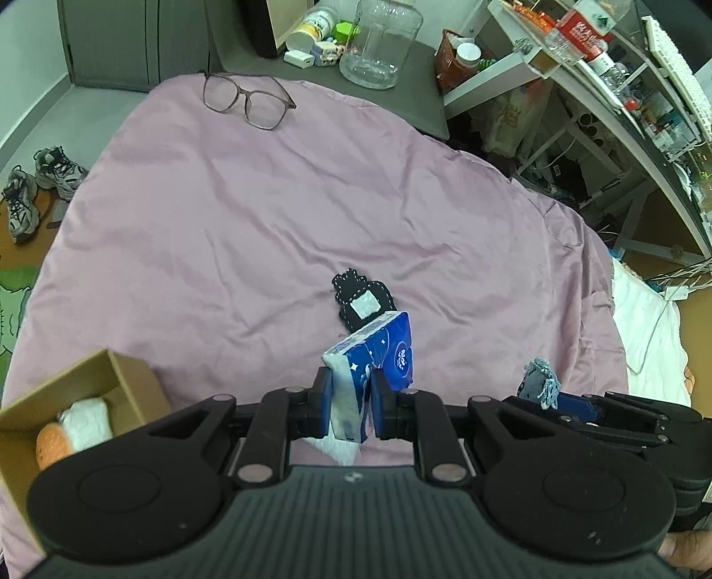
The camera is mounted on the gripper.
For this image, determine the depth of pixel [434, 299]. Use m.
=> Close to 0.370 meters.
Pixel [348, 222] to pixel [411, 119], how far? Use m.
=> ~0.301 meters
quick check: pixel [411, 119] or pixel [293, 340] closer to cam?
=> The closer one is pixel [293, 340].
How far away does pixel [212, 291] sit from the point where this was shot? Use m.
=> Maybe 0.301 meters.
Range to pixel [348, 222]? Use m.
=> About 0.370 meters from the camera.
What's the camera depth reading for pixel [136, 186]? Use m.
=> Depth: 0.301 meters.
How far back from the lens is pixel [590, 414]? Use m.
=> It's about 0.162 meters away.
